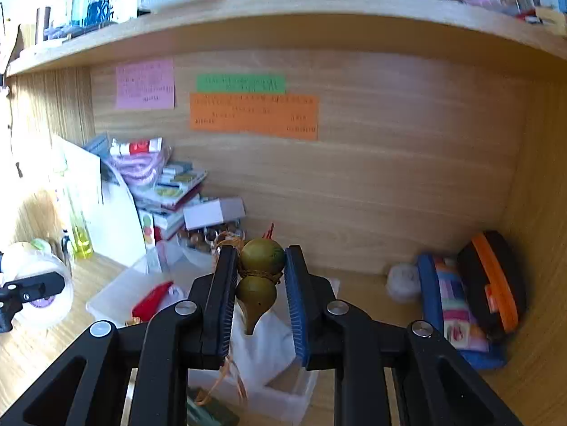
Q: What's the orange note's width? A rough figure will do.
A: A gripper closing on the orange note needs an opening of about 6 cm.
